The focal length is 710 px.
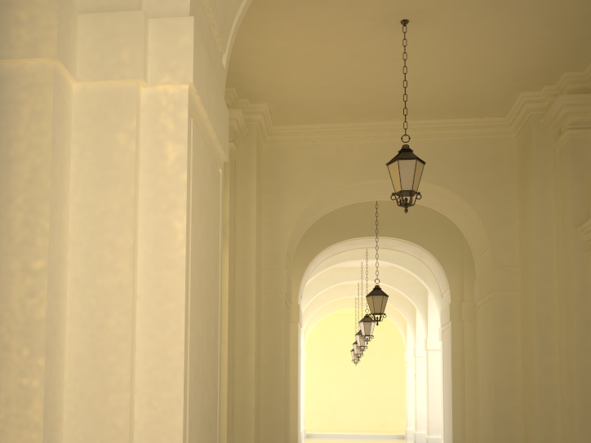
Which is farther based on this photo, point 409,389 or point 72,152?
point 409,389

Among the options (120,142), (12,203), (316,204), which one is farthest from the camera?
(316,204)

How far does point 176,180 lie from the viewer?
445 centimetres

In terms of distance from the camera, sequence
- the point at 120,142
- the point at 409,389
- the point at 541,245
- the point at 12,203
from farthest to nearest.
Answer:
the point at 409,389
the point at 541,245
the point at 120,142
the point at 12,203

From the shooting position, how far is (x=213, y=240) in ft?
17.6

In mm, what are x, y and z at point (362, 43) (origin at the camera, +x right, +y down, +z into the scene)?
(902, -2417, 10573)

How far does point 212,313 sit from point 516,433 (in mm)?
8572

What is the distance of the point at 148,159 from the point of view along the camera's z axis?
4499 mm

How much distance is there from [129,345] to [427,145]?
10004 mm

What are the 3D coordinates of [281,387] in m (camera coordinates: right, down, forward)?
(-0.24, 2.91, 12.40)

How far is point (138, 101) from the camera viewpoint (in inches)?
178

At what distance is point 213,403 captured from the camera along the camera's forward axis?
16.8ft

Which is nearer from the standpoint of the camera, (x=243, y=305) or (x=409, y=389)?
(x=243, y=305)

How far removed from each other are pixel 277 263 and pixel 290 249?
2.21ft

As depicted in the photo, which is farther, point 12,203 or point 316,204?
point 316,204

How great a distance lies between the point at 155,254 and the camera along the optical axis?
4.35 metres

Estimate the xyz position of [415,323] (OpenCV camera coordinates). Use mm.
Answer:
(4991, 4214, 29729)

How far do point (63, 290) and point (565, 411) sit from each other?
29.7ft

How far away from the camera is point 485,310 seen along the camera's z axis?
13155mm

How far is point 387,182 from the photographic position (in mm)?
13443

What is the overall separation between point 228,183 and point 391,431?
2861 centimetres

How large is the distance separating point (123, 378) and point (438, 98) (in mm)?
9389

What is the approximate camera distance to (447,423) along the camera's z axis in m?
17.0
